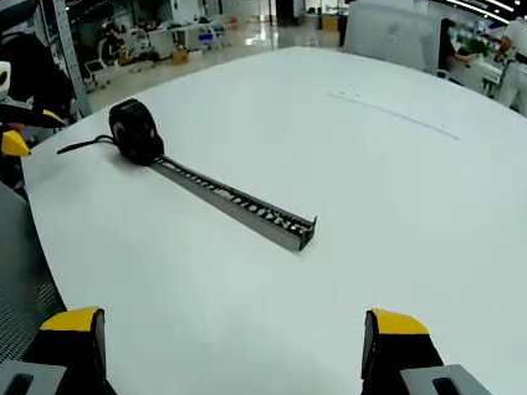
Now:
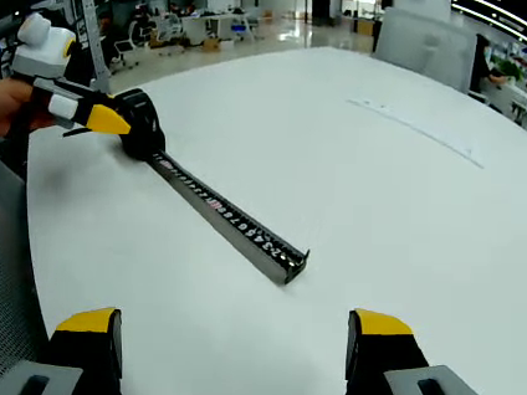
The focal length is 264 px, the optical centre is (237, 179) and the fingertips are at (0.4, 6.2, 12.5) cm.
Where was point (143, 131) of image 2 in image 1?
[143, 137]
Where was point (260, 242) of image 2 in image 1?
[271, 219]
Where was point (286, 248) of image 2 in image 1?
[295, 220]
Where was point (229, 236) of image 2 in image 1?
[241, 218]
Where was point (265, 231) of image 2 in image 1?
[273, 209]
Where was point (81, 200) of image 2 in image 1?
[92, 208]
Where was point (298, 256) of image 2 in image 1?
[307, 224]
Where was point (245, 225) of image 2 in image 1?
[254, 206]
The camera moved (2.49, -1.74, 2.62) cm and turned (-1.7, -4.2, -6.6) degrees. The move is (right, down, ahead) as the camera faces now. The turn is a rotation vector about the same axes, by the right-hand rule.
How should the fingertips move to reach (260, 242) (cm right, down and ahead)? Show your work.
In image 1: (271, 219)
Lens distortion: small
Corrected for the turn = (271, 219) rotated by (1.7, 4.2, 6.6) degrees = (286, 216)
Disparity in x = 286 − 260 = 26 px
Pixels from centre = 286 − 237 = 49 px
Depth = (focal length × move right − pixels from centre × move ahead) ÷ disparity = (264 × 2.49 − 49 × 2.62) ÷ 26 = (657.36 − 128.38) ÷ 26 = 528.98 ÷ 26 = 20.3 cm
Right of the camera ≈ 1.8 cm
Down from the camera ≈ 5.0 cm
From the fingertips = (right, down, depth) − fingertips = (1.8, 5.0, 20.3) − (0.4, 6.2, 12.5) = (1.4, -1.2, 7.8) cm
If I closed now, would that point be between the fingertips? no
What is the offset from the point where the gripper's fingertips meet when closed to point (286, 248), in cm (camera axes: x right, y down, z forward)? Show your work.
In image 1: (295, 220)
Lens distortion: small
Corrected for the turn = (295, 220) rotated by (1.7, 4.2, 6.6) degrees = (311, 220)
Disparity in y = 220 − 248 = -28 px
Pixels from centre = 220 − 179 = 41 px
Depth = (focal length × move down − pixels from centre × move ahead) ÷ disparity = (264 × (-1.74) − 41 × 2.62) ÷ (-28) = (-459.36 − 107.42) ÷ (-28) = -566.78 ÷ (-28) = 20.2 cm
Right of the camera ≈ 3.9 cm
Down from the camera ≈ 5.5 cm
From the fingertips = (right, down, depth) − fingertips = (3.9, 5.5, 20.2) − (0.4, 6.2, 12.5) = (3.5, -0.7, 7.7) cm
If I closed now, would that point be between the fingertips? no
